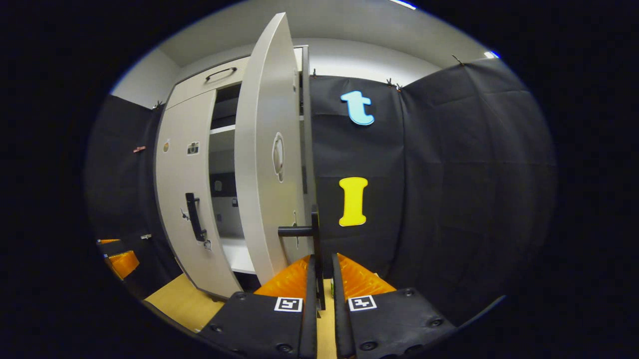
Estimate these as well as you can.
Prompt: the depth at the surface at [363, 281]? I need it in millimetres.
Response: Looks like 85 millimetres.

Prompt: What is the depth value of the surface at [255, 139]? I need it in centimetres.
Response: I'd estimate 8.6 centimetres.

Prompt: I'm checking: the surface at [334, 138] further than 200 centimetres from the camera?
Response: no

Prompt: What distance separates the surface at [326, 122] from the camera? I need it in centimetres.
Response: Depth: 84.9 centimetres.

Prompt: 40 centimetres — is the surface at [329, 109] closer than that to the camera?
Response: no

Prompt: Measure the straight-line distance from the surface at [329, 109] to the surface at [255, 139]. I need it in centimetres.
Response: ~89.1 centimetres

